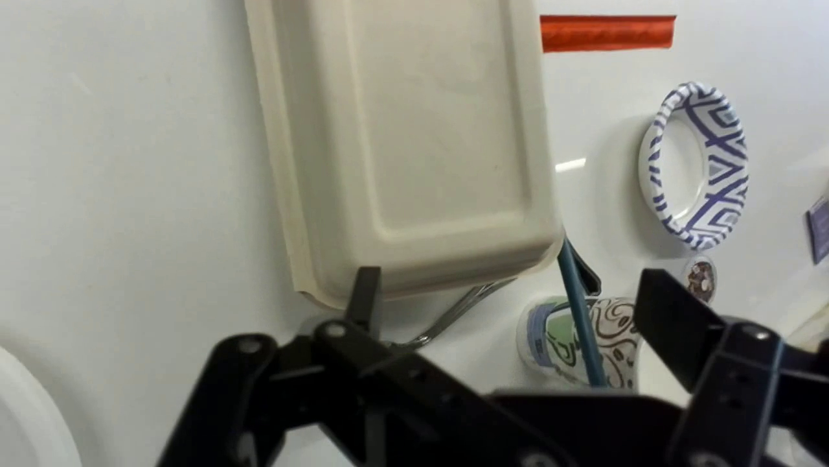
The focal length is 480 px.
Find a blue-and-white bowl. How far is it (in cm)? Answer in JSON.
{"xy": [692, 153], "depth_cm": 46.9}
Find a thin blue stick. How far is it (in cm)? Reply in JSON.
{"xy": [591, 355], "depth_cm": 23.9}
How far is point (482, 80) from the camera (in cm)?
22.4
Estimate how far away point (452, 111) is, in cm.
22.0
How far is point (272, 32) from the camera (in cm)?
22.8
